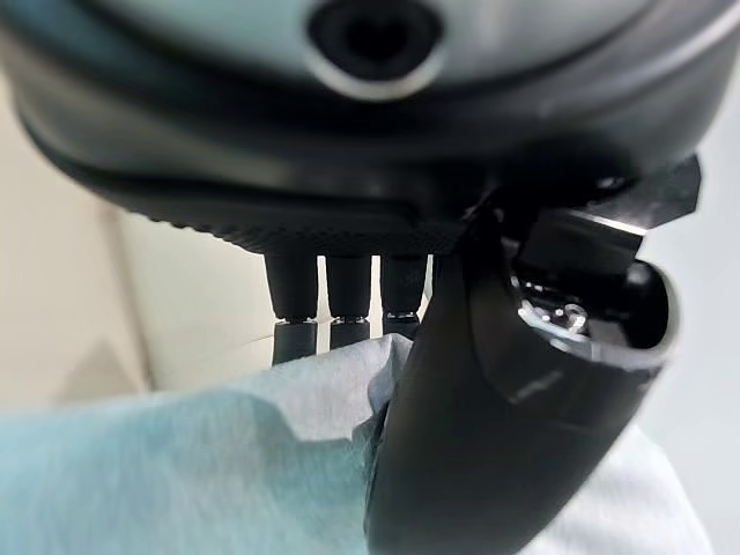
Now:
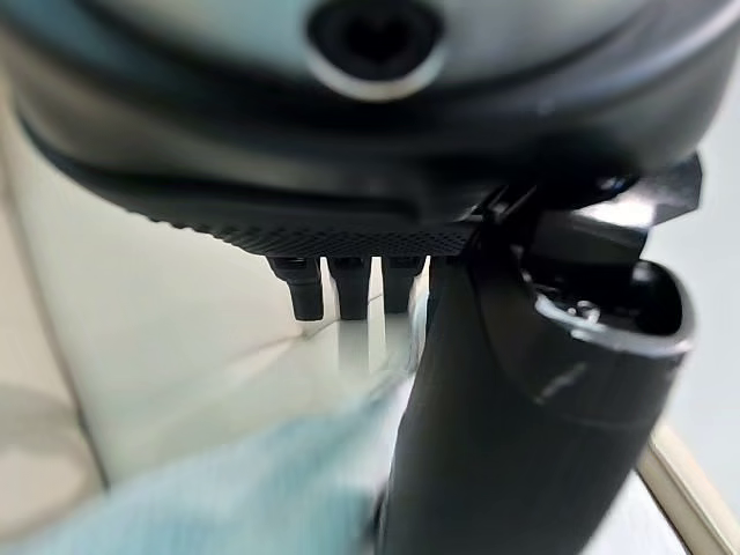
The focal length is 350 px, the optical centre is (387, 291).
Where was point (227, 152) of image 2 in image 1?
on the gripper
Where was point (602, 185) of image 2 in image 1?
on the gripper
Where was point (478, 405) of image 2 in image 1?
on the gripper
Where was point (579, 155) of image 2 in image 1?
on the gripper
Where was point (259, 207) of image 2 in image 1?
on the gripper
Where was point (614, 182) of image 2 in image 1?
on the gripper
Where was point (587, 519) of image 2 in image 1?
on the gripper
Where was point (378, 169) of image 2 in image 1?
on the gripper
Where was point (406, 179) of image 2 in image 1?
on the gripper
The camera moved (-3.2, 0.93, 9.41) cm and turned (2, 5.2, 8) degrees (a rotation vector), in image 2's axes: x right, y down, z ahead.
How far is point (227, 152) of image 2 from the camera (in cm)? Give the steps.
Match in image 1: it moves with the camera, so can't triangulate
Depth ~ 5.6 cm
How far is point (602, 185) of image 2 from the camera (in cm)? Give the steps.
Match in image 1: it moves with the camera, so can't triangulate
Depth ~ 6.3 cm
